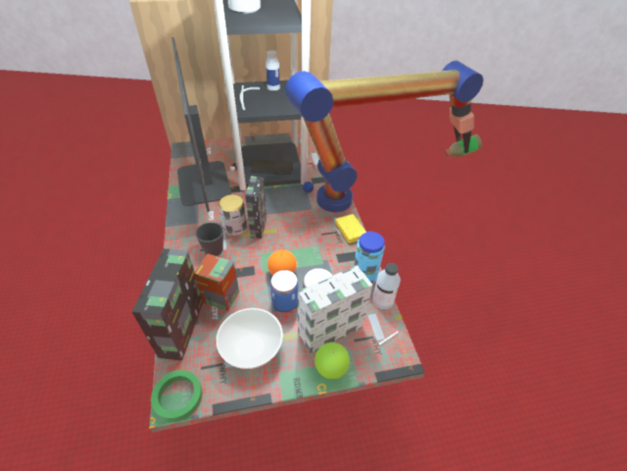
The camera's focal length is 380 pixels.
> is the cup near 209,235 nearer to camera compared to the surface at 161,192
Yes
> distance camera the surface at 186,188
About 1.33 metres
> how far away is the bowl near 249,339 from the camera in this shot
About 0.95 metres
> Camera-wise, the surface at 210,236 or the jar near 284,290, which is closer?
The jar near 284,290
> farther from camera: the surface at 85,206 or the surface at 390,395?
The surface at 85,206
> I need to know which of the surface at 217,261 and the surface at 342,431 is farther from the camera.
The surface at 342,431
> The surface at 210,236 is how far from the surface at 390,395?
About 1.15 metres
